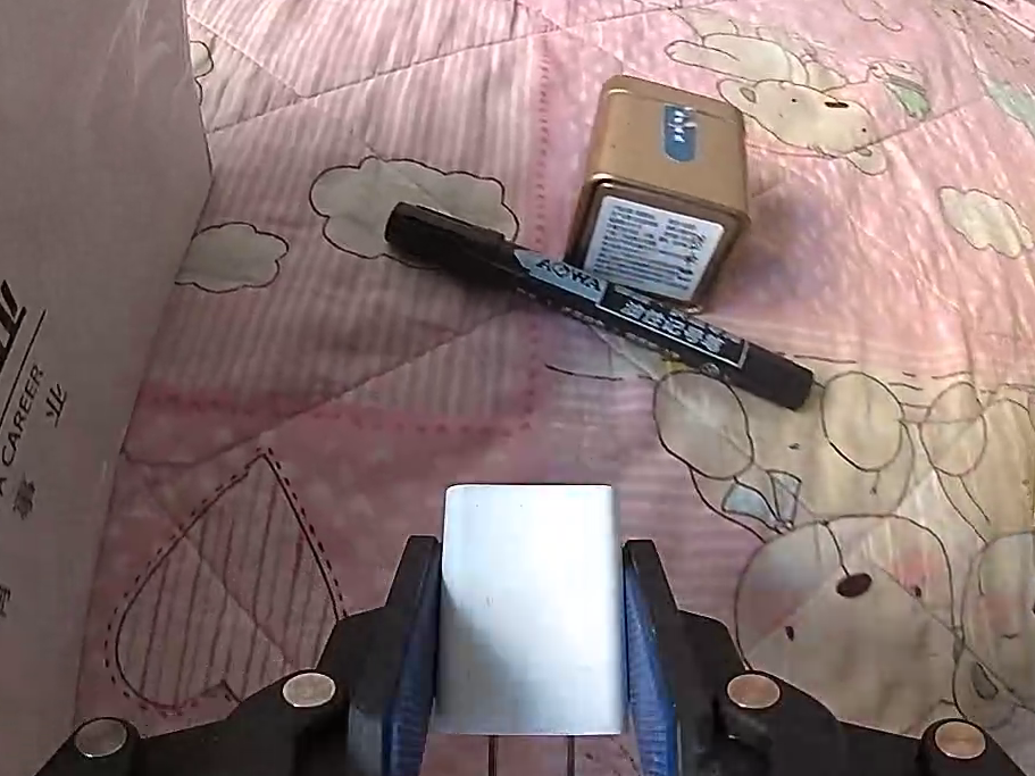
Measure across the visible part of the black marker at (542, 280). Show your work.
True size ≈ 13.5 cm
Endpoints: (389, 219), (811, 388)
Size in pixels = √((811 − 389)² + (388 − 219)²) = 455 px
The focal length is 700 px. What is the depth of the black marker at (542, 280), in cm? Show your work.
Depth = focal length × true size ÷ size in pixels = 700 × 13.5 ÷ 455 = 20.8 cm
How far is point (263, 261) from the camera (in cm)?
19.8
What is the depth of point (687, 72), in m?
0.283
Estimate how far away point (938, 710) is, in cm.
16.0
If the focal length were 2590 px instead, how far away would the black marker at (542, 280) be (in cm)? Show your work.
Depth = focal length × true size ÷ size in pixels = 2590 × 13.5 ÷ 455 = 76.8 cm
